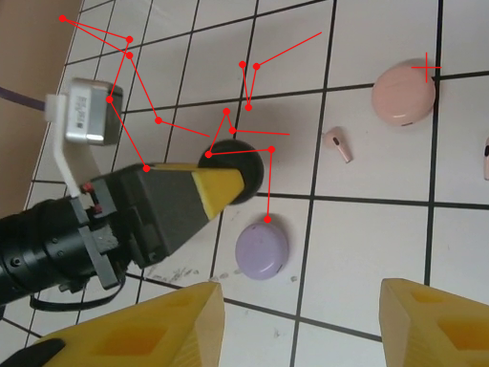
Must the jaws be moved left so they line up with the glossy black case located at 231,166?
yes
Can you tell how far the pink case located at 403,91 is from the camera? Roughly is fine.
Roughly 11 inches.
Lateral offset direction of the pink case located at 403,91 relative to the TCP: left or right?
Looks like right.
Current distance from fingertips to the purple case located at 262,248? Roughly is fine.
Around 9 inches to the purple case located at 262,248.
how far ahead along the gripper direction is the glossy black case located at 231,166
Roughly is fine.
Looks like 7 inches.
